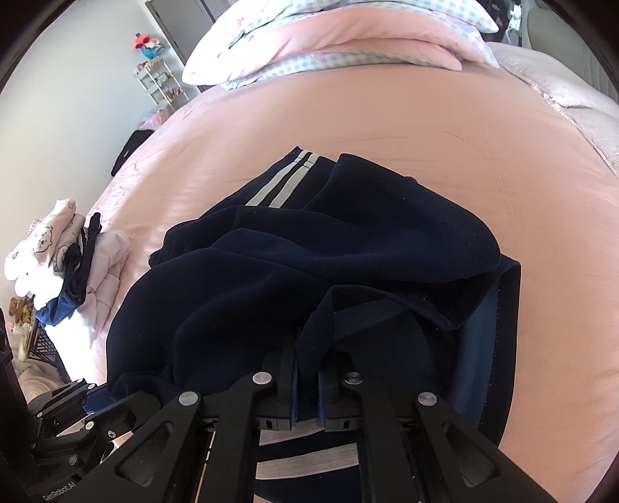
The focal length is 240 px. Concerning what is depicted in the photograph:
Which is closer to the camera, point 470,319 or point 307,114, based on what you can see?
point 470,319

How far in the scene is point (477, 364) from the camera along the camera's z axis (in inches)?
3.70

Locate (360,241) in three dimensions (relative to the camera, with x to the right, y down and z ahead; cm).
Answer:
(2.9, -1.5, 13.3)

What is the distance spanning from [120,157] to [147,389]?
227.9 centimetres

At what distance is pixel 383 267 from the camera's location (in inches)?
3.92

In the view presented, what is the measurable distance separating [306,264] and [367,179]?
0.254 feet

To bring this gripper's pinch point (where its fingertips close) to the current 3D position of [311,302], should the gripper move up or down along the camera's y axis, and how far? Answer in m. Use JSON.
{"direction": "up", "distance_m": 0.022}

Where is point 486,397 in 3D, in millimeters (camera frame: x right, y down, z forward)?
(93, 68, 86)

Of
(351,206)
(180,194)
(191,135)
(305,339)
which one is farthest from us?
(191,135)

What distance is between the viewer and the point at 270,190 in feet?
0.714

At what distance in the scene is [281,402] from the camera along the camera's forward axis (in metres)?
0.067

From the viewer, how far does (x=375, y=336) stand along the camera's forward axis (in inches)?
3.86

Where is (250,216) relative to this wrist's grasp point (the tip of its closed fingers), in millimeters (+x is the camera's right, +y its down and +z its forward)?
(-42, -73, 29)

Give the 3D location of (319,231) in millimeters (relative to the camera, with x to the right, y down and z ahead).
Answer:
(6, -22, 144)

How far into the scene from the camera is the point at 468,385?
0.299 feet

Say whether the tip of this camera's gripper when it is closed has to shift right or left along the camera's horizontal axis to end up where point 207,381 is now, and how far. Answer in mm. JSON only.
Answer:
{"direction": "left", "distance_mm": 53}

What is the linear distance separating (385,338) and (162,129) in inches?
45.45

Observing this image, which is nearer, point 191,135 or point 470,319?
point 470,319

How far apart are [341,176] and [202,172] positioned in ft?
0.957

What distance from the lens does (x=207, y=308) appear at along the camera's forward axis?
10.9 cm

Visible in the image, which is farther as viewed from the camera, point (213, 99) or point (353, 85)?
point (213, 99)

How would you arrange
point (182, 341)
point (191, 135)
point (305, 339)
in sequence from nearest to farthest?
point (305, 339) < point (182, 341) < point (191, 135)

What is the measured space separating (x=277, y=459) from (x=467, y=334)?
0.412ft

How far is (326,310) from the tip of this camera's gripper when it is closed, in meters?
0.044

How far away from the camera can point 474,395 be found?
0.289ft

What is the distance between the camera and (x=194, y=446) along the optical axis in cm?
4.8

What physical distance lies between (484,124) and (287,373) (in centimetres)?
35.9
